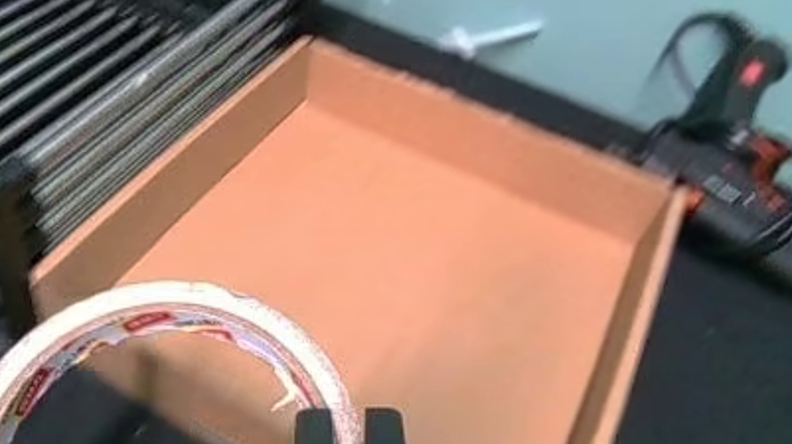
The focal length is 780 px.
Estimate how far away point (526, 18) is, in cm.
46.5
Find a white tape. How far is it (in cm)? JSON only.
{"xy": [111, 318], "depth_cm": 19.2}
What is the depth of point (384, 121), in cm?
41.4
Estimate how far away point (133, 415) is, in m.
0.284
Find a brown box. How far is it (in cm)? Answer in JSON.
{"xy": [471, 261], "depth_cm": 35.8}
